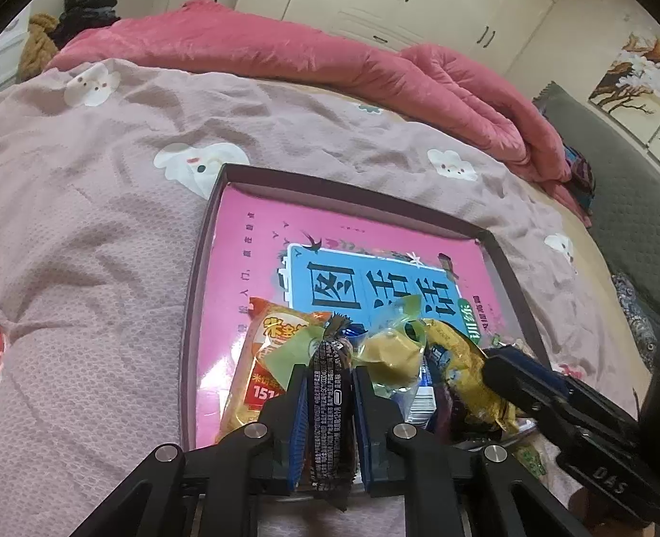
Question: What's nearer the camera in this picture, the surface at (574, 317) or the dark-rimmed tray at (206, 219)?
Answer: the dark-rimmed tray at (206, 219)

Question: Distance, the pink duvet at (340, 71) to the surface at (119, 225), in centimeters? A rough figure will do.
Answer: 55 cm

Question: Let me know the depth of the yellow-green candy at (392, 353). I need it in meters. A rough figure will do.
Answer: 0.14 m

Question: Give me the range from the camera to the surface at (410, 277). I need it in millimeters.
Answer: 253 mm

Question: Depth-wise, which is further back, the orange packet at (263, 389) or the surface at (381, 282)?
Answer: the surface at (381, 282)

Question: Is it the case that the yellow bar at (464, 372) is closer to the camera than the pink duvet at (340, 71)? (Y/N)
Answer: Y

